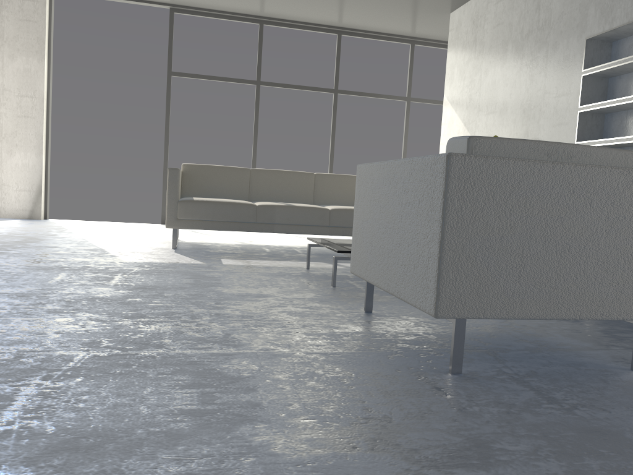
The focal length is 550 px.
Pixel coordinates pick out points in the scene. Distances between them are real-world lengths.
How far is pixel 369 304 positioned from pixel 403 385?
85 cm

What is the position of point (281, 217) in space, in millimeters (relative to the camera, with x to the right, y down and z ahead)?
(-265, -152, 4153)

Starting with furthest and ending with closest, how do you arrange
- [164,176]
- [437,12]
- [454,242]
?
[164,176], [437,12], [454,242]

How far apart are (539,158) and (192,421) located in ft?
3.77

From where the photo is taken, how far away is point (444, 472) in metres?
0.94

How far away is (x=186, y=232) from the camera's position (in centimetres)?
557

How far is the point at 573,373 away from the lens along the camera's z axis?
1.57m

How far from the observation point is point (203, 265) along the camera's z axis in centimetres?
329

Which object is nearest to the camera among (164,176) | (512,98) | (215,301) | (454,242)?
(454,242)

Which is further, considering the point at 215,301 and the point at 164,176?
the point at 164,176

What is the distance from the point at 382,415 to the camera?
3.86ft

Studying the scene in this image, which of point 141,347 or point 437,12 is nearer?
point 141,347

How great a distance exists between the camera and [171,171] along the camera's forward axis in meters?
3.96

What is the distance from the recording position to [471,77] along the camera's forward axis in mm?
5404

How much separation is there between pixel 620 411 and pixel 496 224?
20.9 inches

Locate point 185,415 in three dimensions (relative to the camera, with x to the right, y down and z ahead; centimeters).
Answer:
(-27, 36, 112)

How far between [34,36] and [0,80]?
586mm

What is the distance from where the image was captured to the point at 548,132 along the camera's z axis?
4214 millimetres

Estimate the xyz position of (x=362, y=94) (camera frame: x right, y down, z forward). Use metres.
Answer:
(0.57, -1.78, 6.83)

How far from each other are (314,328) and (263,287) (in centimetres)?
78

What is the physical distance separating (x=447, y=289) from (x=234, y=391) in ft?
1.99

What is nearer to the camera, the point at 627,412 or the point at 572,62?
the point at 627,412

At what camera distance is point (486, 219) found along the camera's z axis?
145 cm
